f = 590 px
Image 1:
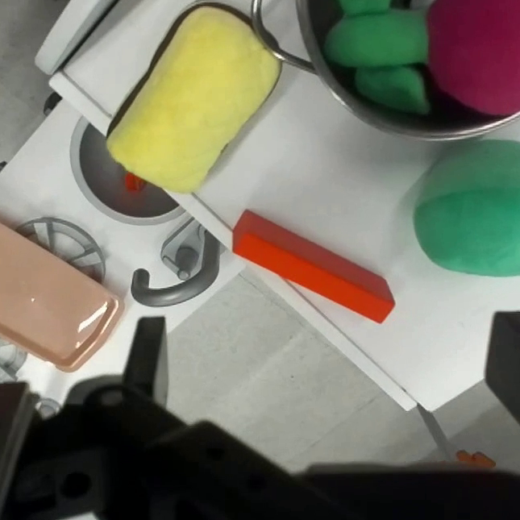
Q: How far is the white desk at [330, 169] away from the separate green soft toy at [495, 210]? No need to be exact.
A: About 0.09m
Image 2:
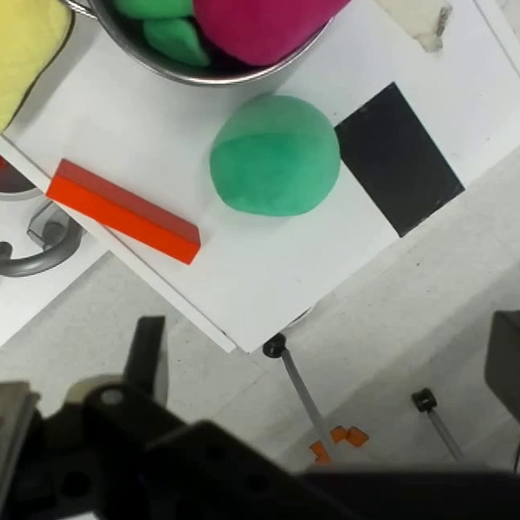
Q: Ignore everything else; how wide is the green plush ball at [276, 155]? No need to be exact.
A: About 0.07m
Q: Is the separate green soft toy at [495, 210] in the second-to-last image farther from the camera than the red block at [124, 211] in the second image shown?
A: No
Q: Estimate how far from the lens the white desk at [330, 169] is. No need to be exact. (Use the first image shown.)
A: About 0.31m
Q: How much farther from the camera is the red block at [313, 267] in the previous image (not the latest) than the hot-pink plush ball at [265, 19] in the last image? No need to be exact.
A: 0.06m
